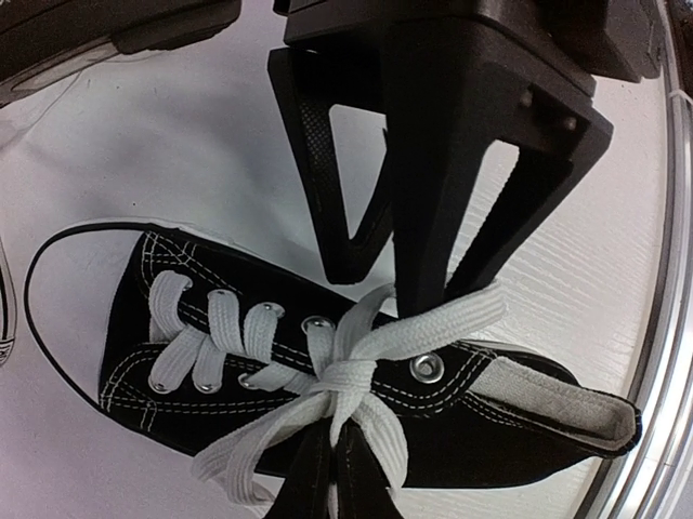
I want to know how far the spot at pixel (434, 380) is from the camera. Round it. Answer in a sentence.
Seen from the camera, the spot at pixel (434, 380) lies at a depth of 10 centimeters.
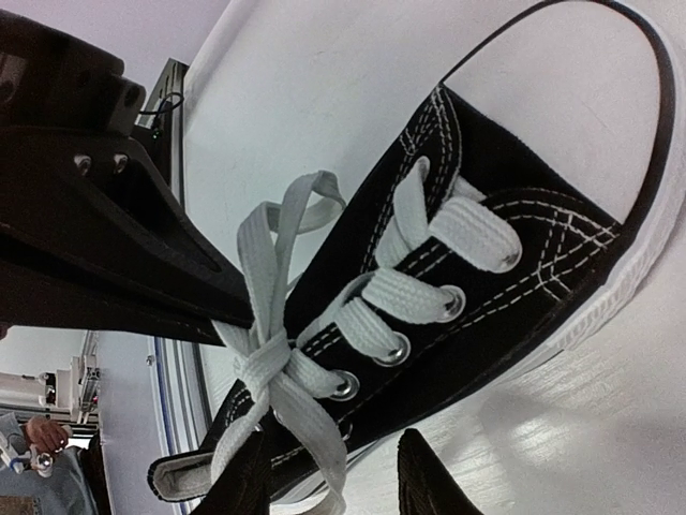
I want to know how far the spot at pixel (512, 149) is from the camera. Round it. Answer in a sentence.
Seen from the camera, the spot at pixel (512, 149) lies at a depth of 7 centimeters.
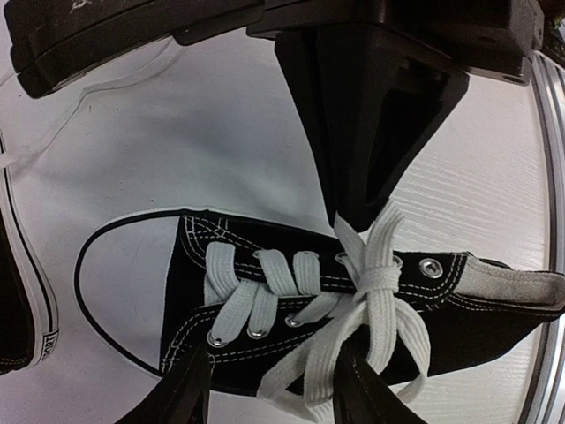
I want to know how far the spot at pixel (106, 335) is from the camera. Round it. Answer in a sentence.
Seen from the camera, the spot at pixel (106, 335) lies at a depth of 11 centimeters.
